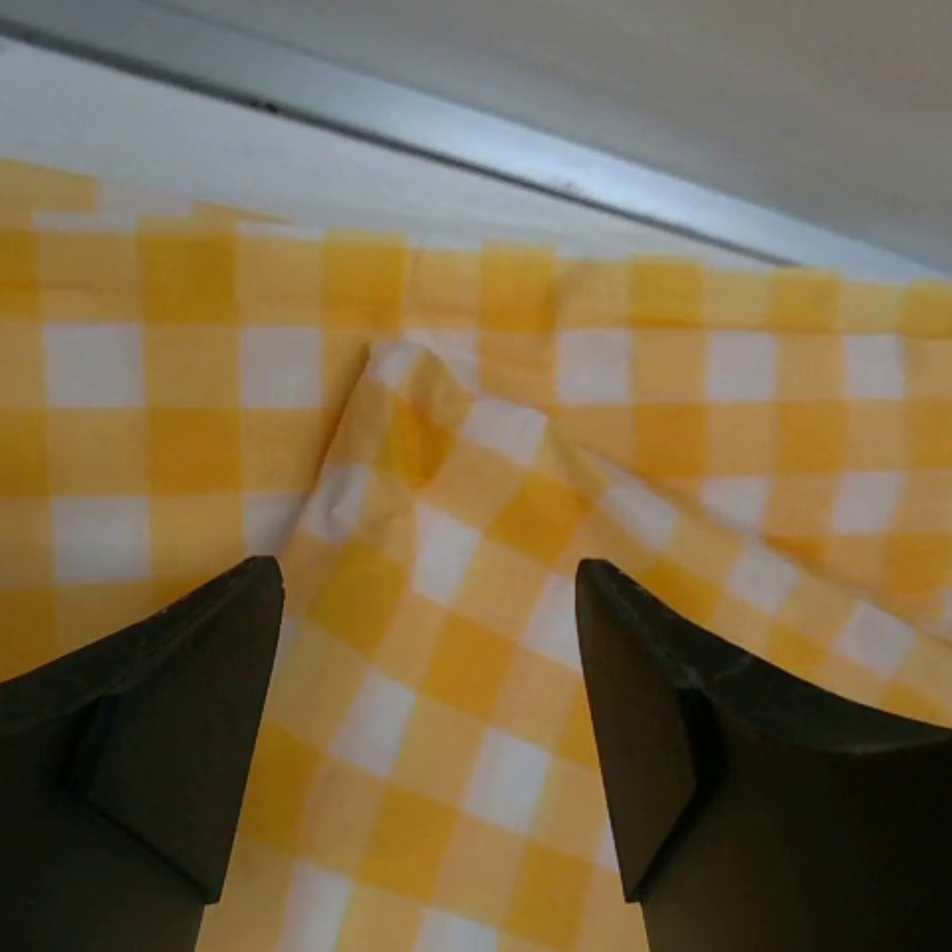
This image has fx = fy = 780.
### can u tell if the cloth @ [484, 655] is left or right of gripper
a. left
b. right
b

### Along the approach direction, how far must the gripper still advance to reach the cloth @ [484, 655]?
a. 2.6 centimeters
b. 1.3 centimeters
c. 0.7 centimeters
a

